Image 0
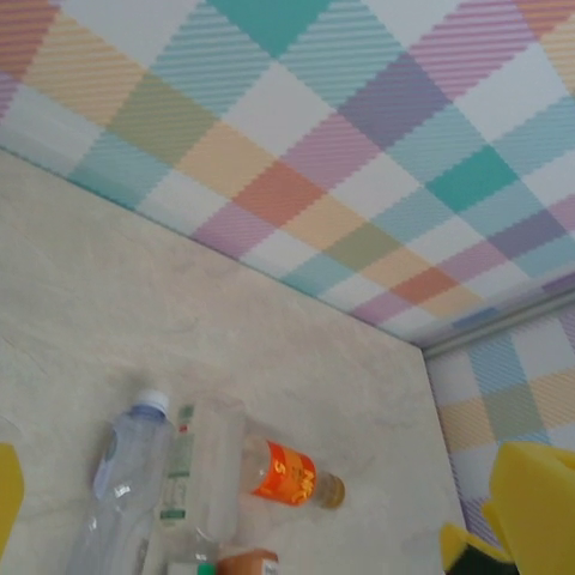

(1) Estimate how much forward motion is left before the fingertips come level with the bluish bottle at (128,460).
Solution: ~0.221 m
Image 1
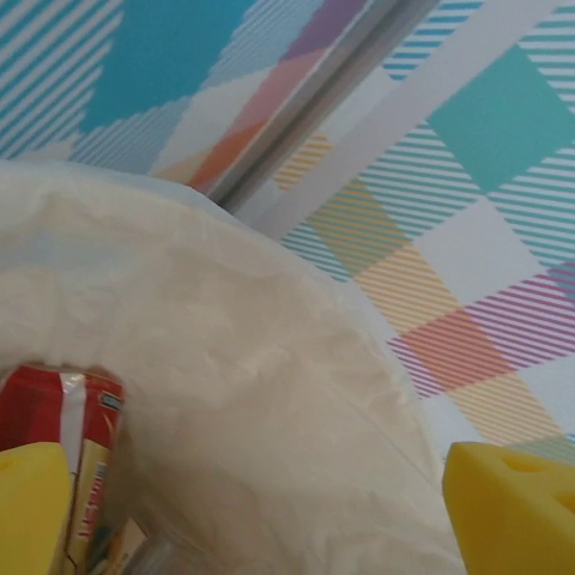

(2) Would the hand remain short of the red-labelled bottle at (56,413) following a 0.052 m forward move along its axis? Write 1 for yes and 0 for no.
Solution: 1
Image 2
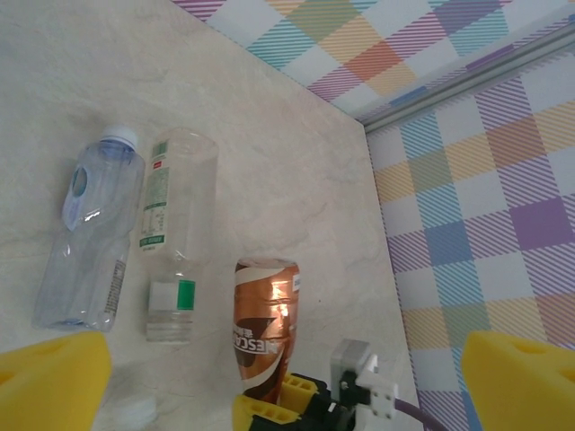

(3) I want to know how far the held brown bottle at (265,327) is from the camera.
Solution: ~0.292 m
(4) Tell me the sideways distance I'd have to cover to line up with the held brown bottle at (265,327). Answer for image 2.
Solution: 0.014 m to the left
